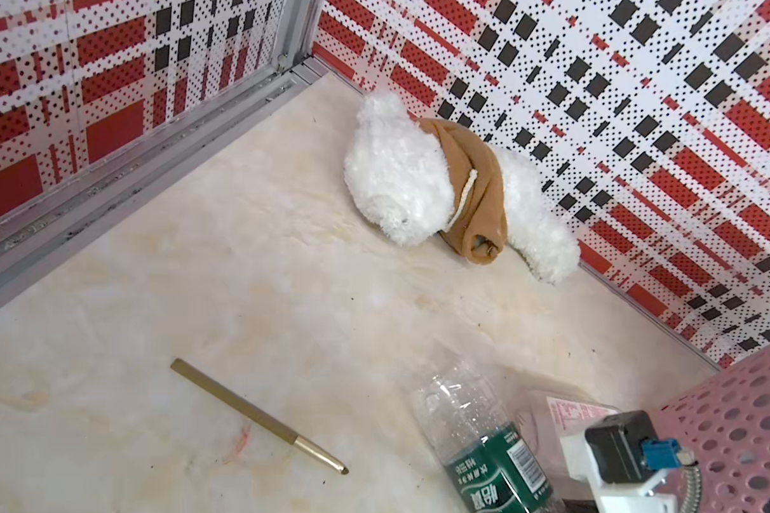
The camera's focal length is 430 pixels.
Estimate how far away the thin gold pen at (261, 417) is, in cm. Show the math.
Real span ~ 14.5 cm
Edge pixels: (173, 362), (348, 472)
Apparent span = sqrt((348 - 173)**2 + (472 - 362)**2) = 207 px
Distance = focal length * real span / apparent span = 430 * 14.5 / 207 = 30.1 cm
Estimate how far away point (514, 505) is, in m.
0.308
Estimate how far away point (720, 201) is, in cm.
55.4
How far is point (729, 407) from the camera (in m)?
0.385
